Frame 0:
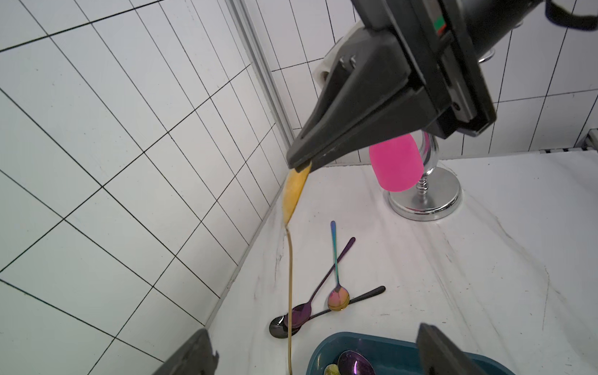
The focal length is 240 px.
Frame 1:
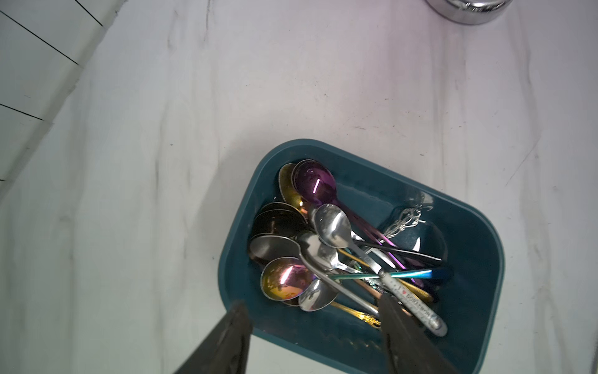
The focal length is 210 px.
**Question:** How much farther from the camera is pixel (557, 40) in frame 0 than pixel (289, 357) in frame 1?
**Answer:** 19.2 cm

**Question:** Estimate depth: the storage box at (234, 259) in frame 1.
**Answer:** roughly 18.8 cm

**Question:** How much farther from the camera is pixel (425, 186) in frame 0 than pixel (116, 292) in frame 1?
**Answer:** 26.9 cm

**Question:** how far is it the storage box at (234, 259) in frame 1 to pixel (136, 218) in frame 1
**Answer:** roughly 13.2 cm

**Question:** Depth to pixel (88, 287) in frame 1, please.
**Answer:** roughly 21.9 cm

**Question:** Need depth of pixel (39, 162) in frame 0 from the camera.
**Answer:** roughly 31.3 cm

